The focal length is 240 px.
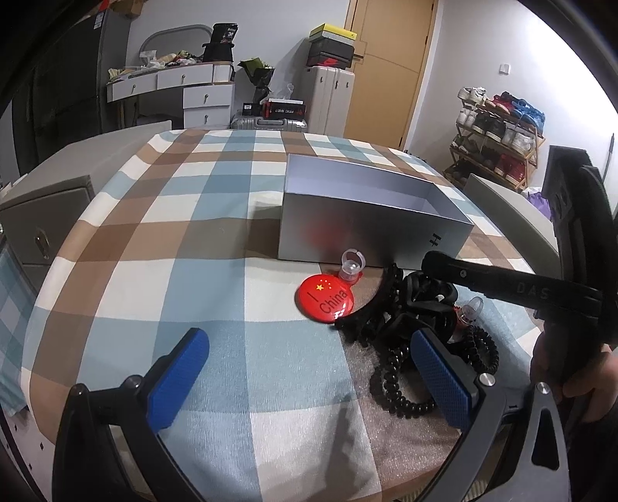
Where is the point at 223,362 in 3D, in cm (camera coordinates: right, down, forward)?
(-5.3, 6.1, 13.0)

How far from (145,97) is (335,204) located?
7.212ft

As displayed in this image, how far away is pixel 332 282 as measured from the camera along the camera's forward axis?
18.5 cm

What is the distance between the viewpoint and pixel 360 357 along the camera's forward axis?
0.148 m

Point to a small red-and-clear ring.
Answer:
(352, 266)

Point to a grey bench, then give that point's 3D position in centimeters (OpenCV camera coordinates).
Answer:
[506,208], at (43.8, -12.4, 38.4)

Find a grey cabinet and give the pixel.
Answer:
(43, 216)

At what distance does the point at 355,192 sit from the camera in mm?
265

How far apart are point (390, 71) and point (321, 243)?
95.84 inches

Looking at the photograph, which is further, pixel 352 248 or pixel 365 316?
pixel 352 248

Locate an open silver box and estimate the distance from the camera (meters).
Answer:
[371, 219], 0.182 meters

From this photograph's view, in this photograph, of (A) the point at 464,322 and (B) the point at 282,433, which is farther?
(A) the point at 464,322

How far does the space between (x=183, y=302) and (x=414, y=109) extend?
8.834ft

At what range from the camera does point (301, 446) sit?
100mm

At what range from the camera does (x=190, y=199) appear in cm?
25.9

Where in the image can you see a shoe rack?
(498, 127)

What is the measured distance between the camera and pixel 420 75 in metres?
1.653

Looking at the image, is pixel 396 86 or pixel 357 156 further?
pixel 396 86

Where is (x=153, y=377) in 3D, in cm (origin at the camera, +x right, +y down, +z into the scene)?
(-5.5, 4.0, 6.3)

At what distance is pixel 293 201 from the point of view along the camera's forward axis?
0.167 metres

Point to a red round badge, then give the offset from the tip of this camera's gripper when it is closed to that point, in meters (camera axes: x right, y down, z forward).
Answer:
[325, 299], offset (0.011, -0.008, 0.042)

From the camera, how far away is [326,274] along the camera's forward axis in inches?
7.52

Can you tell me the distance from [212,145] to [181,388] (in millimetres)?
494
